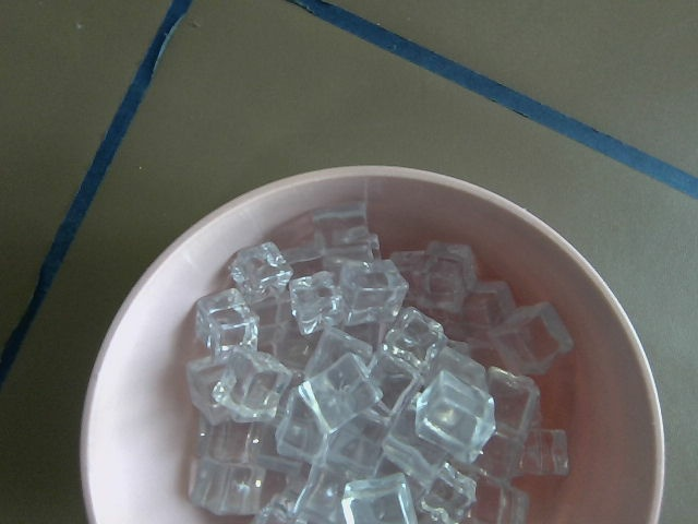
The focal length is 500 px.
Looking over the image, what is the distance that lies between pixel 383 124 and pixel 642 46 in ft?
0.48

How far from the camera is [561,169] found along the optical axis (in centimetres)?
27.0

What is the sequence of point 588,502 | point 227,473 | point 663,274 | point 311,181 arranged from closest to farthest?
point 311,181, point 588,502, point 227,473, point 663,274

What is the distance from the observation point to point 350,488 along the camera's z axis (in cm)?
20.8

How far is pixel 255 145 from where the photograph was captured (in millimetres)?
274

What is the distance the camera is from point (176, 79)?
27.5 centimetres

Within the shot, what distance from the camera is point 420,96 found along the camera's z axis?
272 millimetres

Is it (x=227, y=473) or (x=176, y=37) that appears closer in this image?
(x=227, y=473)

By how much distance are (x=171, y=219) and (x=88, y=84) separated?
8.8cm

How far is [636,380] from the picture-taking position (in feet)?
0.58

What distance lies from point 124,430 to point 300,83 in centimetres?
18.9

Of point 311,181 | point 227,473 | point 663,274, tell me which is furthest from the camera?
point 663,274

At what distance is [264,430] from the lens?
22.0 centimetres

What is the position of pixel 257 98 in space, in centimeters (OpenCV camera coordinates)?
(-5.0, -8.8, 27.4)

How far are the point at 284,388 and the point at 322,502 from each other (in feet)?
0.17

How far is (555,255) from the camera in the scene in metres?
0.18

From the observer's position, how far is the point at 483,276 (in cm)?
22.6

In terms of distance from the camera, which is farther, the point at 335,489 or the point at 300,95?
the point at 300,95

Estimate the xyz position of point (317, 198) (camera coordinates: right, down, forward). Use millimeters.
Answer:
(-13, -24, 194)

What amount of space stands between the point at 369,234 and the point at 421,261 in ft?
0.09

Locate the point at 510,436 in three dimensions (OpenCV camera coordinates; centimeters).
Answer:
(6.9, 7.5, 21.6)

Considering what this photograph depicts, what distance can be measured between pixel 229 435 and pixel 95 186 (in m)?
0.15

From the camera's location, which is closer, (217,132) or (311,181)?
(311,181)
